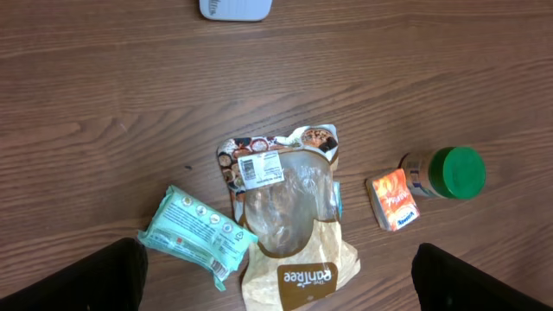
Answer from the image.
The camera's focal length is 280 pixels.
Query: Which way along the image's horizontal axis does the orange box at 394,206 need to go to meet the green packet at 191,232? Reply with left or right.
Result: left
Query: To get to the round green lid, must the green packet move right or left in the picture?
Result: right
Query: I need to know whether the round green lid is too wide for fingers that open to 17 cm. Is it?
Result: No.
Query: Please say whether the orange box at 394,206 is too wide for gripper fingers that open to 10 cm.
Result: No.
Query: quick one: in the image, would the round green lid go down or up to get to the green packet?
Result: down
